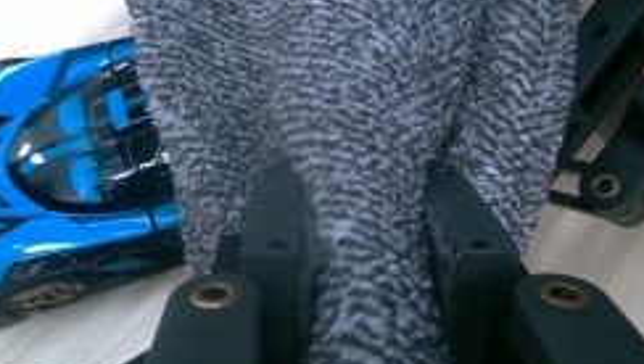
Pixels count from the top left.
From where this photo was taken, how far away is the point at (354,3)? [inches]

Maybe 3.7 inches.

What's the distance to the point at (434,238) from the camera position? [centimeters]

Approximately 7.9 centimeters.

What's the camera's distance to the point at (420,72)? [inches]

3.6 inches, roughly.

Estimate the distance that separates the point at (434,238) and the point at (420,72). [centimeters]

~2.8 centimeters

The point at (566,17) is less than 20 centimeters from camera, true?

Yes.

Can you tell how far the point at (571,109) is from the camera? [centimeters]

Roughly 12.4 centimeters from the viewpoint.

